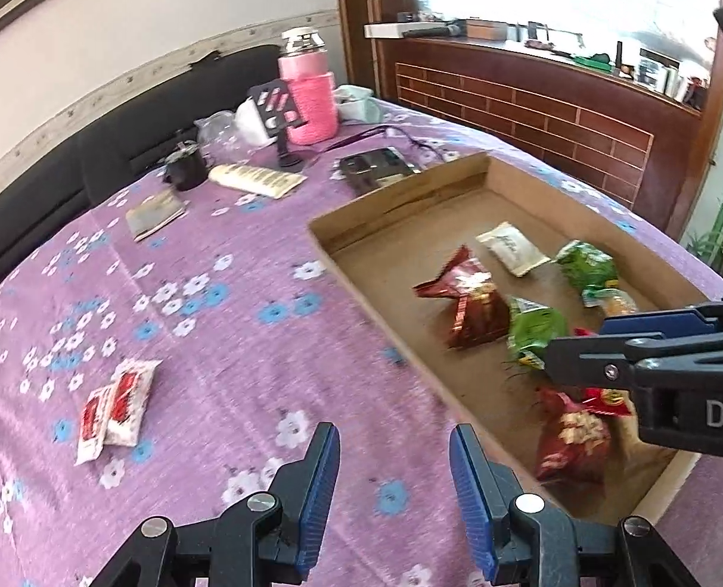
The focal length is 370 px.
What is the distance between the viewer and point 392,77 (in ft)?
4.313

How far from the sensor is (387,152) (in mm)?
445

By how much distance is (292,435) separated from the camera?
0.211 meters

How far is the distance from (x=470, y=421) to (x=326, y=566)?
10.9 cm

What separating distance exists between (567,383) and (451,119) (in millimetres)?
1224

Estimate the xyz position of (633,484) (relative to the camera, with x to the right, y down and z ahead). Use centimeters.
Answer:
(15.5, 10.6, 14.5)

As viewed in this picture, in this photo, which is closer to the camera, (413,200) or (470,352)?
(470,352)

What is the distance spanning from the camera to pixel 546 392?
7.12 inches

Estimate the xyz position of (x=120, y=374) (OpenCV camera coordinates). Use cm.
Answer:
(-19.7, 5.9, 24.5)

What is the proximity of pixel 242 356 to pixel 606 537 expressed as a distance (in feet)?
0.825

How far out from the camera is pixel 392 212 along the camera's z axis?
0.324 meters

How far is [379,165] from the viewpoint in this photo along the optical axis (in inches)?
16.55

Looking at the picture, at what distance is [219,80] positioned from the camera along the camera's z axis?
4.191ft

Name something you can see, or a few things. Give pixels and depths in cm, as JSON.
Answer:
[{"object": "purple desk", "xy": [232, 343], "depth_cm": 27.1}, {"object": "red-and-white packets", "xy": [116, 409], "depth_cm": 21.8}]

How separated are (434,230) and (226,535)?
0.295m

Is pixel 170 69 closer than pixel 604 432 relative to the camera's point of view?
No

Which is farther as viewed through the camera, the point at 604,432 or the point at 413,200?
the point at 413,200

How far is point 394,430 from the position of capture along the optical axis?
0.205 m
